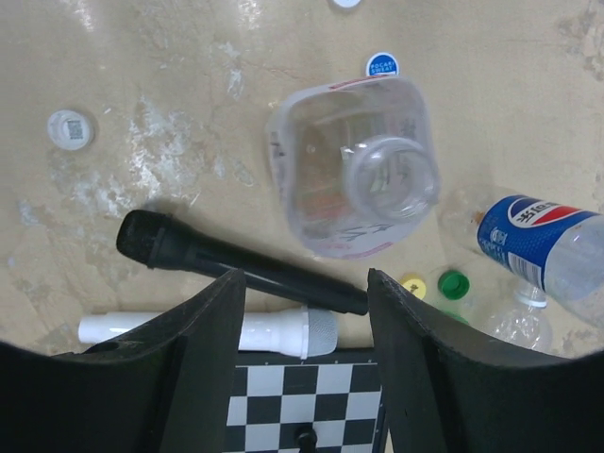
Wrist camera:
**Question:** In pixel coordinates where y counts downward from the top row, which of the black microphone or the white cap at (70, 129) has the smaller y value?
(1) the black microphone
(2) the white cap
**Answer:** (2)

**Question:** Which direction, right or left, should a viewer glance to move from the bottle at (548, 243) over to the white cap at (70, 129) in this picture?
(1) right
(2) left
**Answer:** (2)

**Question:** If you number the objects in this photo along a horizontal line so that the white cap at (70, 129) gets a smaller number than the bottle at (548, 243), do you start counting from the right or left?
(1) right
(2) left
**Answer:** (2)

**Question:** Sorting the white cap at (70, 129) and the black microphone by pixel row counted from the top, largest first, which ends up first in the list: the black microphone or the white cap at (70, 129)?
(1) the white cap
(2) the black microphone
**Answer:** (2)

